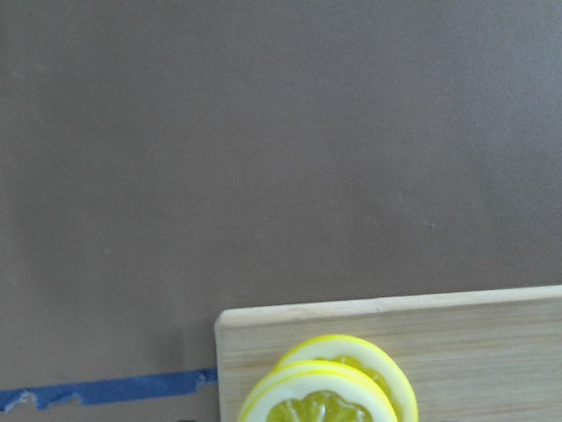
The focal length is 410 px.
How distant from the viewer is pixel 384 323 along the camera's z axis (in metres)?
0.160

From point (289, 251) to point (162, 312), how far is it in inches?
2.40

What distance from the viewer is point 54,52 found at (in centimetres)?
17.9

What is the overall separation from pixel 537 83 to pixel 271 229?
13.6 cm

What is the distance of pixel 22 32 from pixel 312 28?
129 mm

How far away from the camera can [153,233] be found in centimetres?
17.8

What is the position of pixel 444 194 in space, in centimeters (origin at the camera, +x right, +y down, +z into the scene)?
(7.2, -0.7, 17.9)

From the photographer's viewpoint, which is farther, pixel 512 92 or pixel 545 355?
pixel 512 92

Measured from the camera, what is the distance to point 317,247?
0.178m

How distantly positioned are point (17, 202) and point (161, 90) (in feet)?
0.262

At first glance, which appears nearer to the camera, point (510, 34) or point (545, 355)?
point (545, 355)

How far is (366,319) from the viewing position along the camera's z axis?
0.524 feet

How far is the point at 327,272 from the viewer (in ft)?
0.583

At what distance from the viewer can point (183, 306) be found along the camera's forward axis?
17.7 cm

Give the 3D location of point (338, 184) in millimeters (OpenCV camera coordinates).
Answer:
(25, -11, 179)

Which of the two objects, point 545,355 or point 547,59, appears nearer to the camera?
point 545,355

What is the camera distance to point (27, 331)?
176 mm

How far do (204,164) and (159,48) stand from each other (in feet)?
0.181

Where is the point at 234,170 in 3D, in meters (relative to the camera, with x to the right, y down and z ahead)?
(-0.021, -0.017, 0.179)

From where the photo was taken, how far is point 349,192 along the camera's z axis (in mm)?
179

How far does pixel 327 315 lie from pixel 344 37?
0.395 ft
